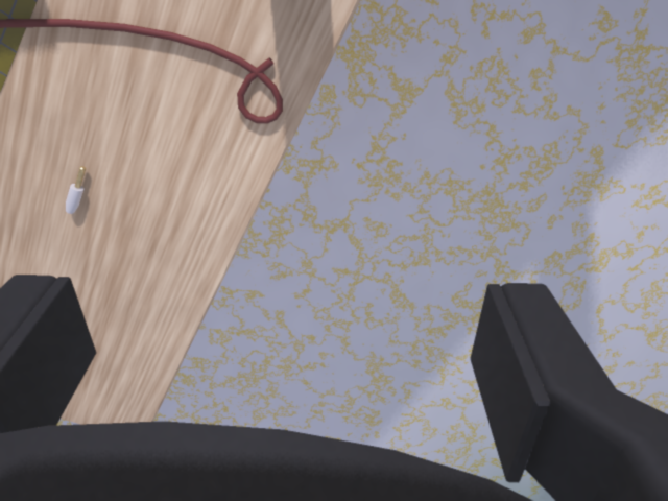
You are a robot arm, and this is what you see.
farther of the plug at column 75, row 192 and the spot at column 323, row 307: the spot at column 323, row 307
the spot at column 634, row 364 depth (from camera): 147.4 centimetres
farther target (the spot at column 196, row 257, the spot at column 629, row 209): the spot at column 629, row 209
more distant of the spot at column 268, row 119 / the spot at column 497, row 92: the spot at column 497, row 92
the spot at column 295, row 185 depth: 115.6 centimetres
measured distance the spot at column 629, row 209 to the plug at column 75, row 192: 121.7 centimetres
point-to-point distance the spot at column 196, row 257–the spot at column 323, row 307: 96.6 centimetres
